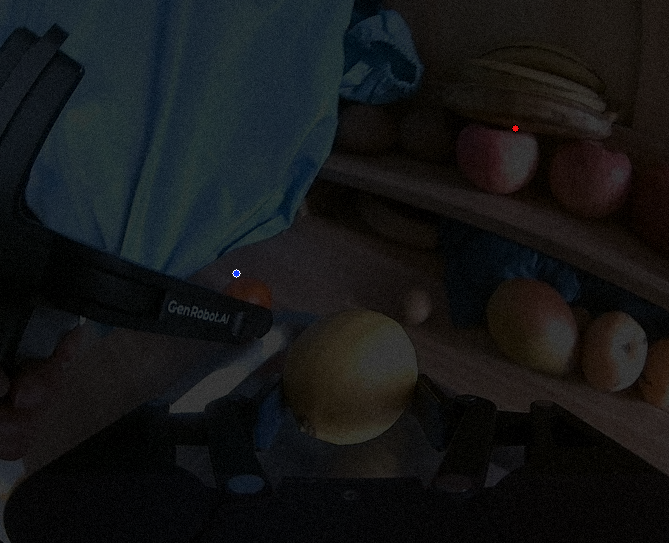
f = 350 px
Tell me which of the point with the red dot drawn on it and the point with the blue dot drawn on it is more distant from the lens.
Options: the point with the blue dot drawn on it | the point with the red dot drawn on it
the point with the blue dot drawn on it
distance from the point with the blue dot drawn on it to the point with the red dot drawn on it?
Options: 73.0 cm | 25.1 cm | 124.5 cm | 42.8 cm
25.1 cm
